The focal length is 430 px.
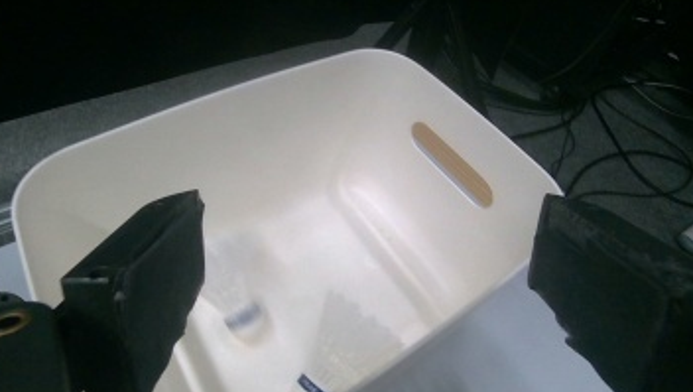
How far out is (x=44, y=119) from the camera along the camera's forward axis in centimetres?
126.2

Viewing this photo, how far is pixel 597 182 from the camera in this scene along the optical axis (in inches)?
53.63

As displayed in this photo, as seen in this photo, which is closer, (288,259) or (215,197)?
(215,197)

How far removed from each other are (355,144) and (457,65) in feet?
3.952

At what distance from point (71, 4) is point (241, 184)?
911 millimetres

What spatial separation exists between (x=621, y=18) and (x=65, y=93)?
4.851 ft

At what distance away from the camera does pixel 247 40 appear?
1262 mm

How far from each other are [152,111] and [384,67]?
48.52 inches

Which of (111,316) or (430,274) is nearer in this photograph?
(111,316)

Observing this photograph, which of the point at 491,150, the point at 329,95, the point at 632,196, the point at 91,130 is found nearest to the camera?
the point at 491,150

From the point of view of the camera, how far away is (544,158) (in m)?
1.401

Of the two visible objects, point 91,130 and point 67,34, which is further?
point 91,130

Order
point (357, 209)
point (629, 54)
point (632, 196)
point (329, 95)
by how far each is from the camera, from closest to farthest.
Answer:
point (329, 95) → point (357, 209) → point (632, 196) → point (629, 54)

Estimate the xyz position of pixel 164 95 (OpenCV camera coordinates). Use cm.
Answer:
(-60.2, -33.2, 137.8)

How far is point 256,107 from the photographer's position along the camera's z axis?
28.4 centimetres

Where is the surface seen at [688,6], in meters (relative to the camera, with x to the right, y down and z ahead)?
(1.136, -0.631, 1.480)

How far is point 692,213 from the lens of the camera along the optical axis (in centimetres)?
131.7

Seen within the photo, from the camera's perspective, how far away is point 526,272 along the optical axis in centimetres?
38.0

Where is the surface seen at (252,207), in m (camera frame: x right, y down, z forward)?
(-0.079, 0.010, 0.358)

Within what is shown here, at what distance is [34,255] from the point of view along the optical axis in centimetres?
19.2

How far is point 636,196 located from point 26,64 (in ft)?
5.599

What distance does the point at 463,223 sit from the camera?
0.320 metres

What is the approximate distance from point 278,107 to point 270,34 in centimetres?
110.1
